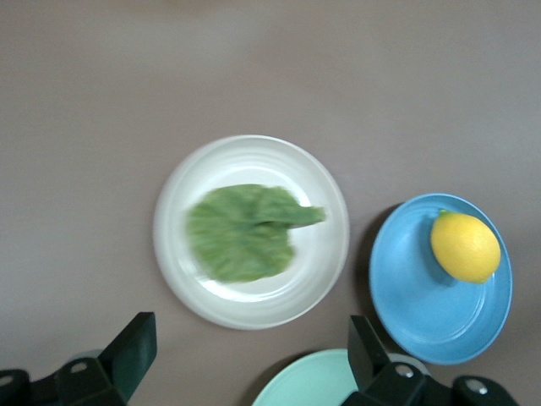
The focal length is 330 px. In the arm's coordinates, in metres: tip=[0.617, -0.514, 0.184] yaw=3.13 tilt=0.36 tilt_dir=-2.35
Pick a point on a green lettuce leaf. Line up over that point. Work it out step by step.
Green lettuce leaf: at (237, 227)
Spot straight below the gripper: (220, 296)
Gap right in the image ≈ 0.018 m
Gap up in the image ≈ 0.070 m
Image right, in the arm's axes = (cos(yaw), sin(yaw)) = (cos(3.13), sin(3.13)) = (-1.000, 0.012)
Image up, in the arm's axes = (-sin(yaw), cos(yaw)) = (-0.012, -1.000)
Move = gap right * image right + gap up * image up = 0.018 * (-1.000, 0.012) + 0.070 * (-0.012, -1.000) = (-0.019, -0.070) m
Target = tip + move = (0.617, -0.514) + (-0.019, -0.070) = (0.598, -0.584) m
Distance to move = sqrt((-0.019)^2 + (-0.070)^2) = 0.073 m
Lined up before the move (within 0.02 m)? 0.073 >= 0.02, so no
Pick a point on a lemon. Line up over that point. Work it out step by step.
Lemon: at (467, 249)
Spot straight below the gripper: (220, 296)
Gap right in the image ≈ 0.269 m
Gap up in the image ≈ 0.042 m
Image right, in the arm's axes = (cos(yaw), sin(yaw)) = (cos(3.13), sin(3.13)) = (-1.000, 0.012)
Image up, in the arm's axes = (-sin(yaw), cos(yaw)) = (-0.012, -1.000)
Move = gap right * image right + gap up * image up = 0.269 * (-1.000, 0.012) + 0.042 * (-0.012, -1.000) = (-0.270, -0.039) m
Target = tip + move = (0.617, -0.514) + (-0.270, -0.039) = (0.347, -0.553) m
Distance to move = sqrt((-0.270)^2 + (-0.039)^2) = 0.273 m
Lined up before the move (within 0.02 m)? 0.273 >= 0.02, so no
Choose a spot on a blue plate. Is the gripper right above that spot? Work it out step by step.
Blue plate: at (444, 319)
Spot straight below the gripper: (220, 296)
Gap right in the image ≈ 0.271 m
Gap up in the image ≈ -0.040 m
Image right, in the arm's axes = (cos(yaw), sin(yaw)) = (cos(3.13), sin(3.13)) = (-1.000, 0.012)
Image up, in the arm's axes = (-sin(yaw), cos(yaw)) = (-0.012, -1.000)
Move = gap right * image right + gap up * image up = 0.271 * (-1.000, 0.012) + (-0.040) * (-0.012, -1.000) = (-0.271, 0.043) m
Target = tip + move = (0.617, -0.514) + (-0.271, 0.043) = (0.346, -0.471) m
Distance to move = sqrt((-0.271)^2 + 0.043^2) = 0.274 m
Lined up (within 0.02 m)? 0.274 >= 0.02, so no
